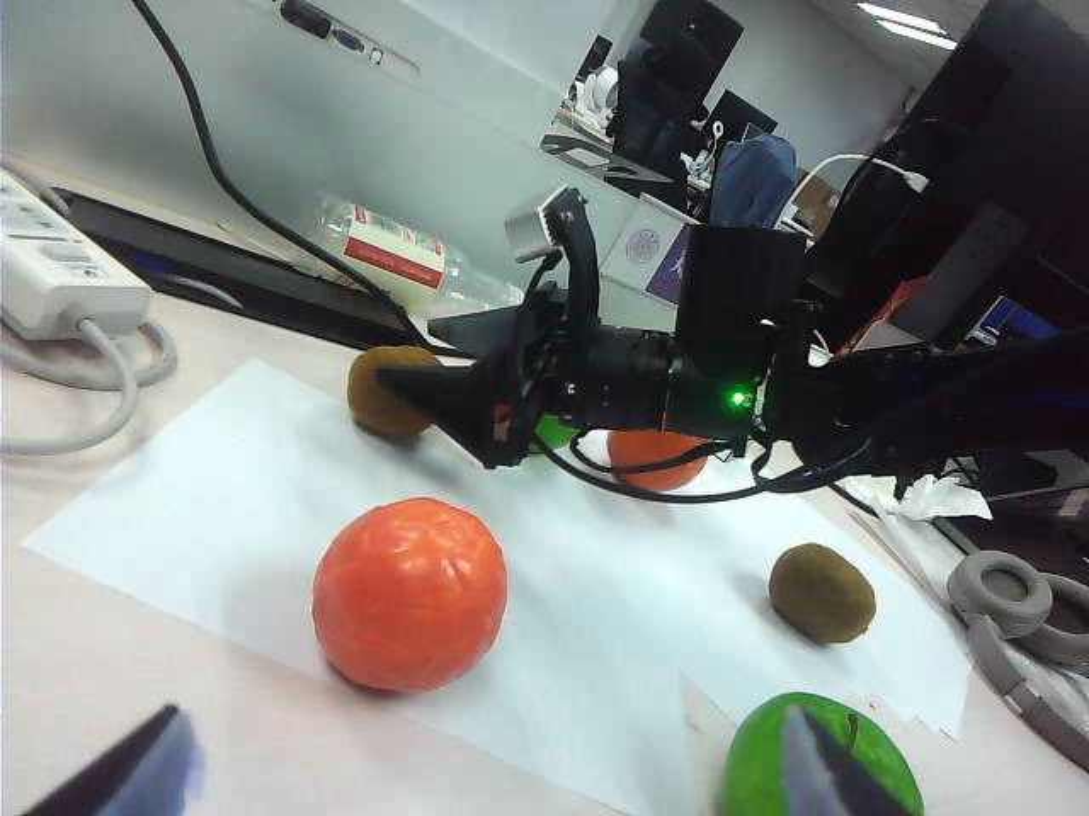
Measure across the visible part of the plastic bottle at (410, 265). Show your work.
Actual size: about 6.2 cm
Edges: (392, 296), (429, 235)
Apparent size = sqrt((429 - 392)^2 + (296 - 235)^2) = 71 px
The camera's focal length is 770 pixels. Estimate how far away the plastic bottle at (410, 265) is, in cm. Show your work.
Depth = focal length * actual size / apparent size = 770 * 6.2 / 71 = 67.2 cm
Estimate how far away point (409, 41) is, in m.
0.732
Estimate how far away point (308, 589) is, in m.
0.342
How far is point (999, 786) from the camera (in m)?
0.495
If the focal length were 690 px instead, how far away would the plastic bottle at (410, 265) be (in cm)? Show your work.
Depth = focal length * actual size / apparent size = 690 * 6.2 / 71 = 60.3 cm
